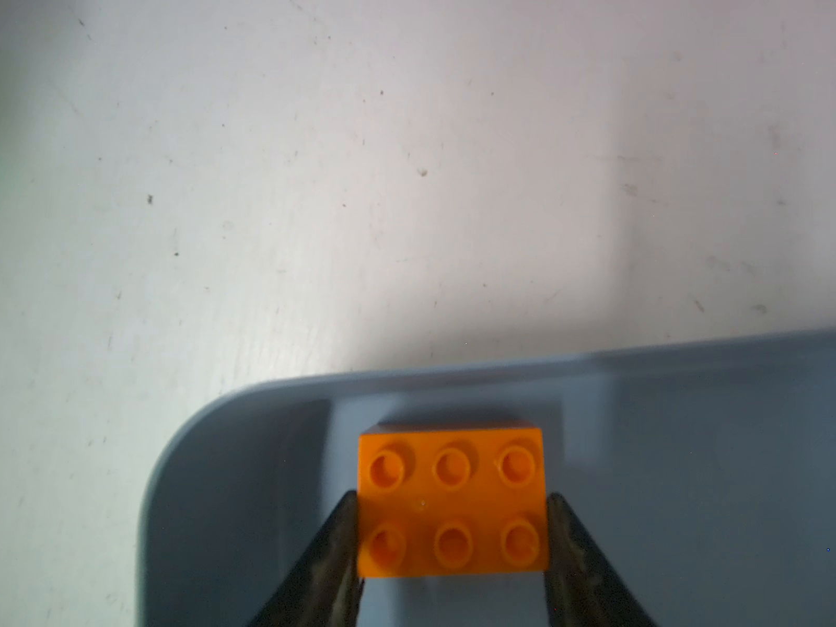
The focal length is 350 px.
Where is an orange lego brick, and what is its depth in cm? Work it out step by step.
Location: (451, 488)
Edge pixels: (359, 503), (545, 496)
Size in pixels = sqrt((545 - 359)**2 + (503 - 496)**2) = 186 px
True size ~ 4.6 cm
Distance from the camera = focal length * true size / size in pixels = 350 * 4.6 / 186 = 8.7 cm
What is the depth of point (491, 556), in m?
0.08
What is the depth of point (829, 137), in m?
0.12
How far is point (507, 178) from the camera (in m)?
0.12
